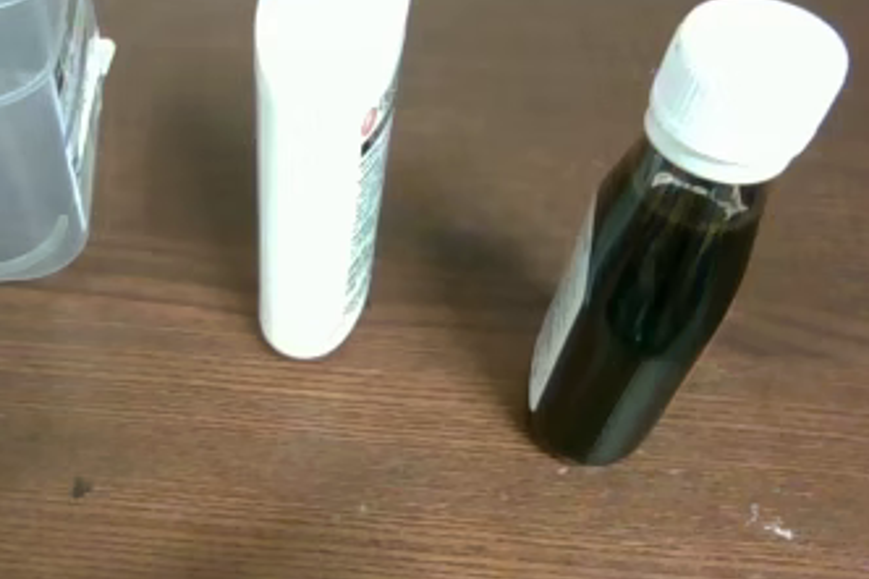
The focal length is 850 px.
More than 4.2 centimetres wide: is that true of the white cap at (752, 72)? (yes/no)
no
